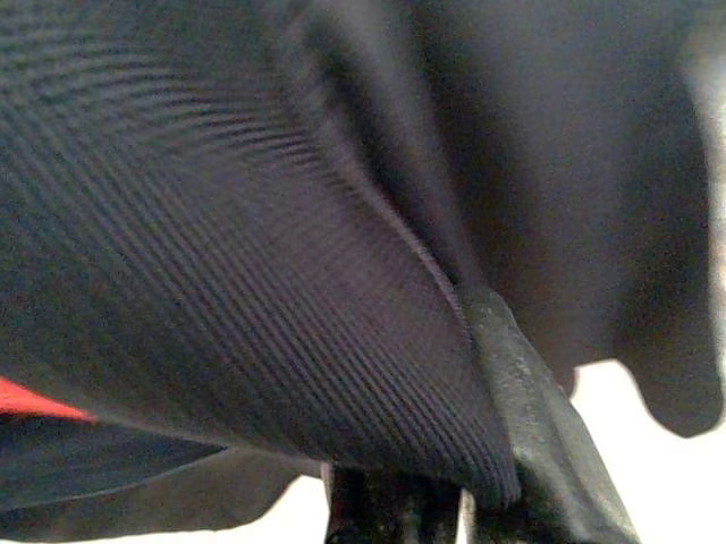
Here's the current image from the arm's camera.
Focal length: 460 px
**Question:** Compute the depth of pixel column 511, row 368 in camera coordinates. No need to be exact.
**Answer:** Around 6 cm.

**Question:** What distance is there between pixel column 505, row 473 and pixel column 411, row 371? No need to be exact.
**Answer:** Roughly 2 cm.

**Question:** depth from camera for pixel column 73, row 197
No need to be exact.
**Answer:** 6 cm or so.

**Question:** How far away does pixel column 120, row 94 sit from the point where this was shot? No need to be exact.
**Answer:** Depth: 5 cm.

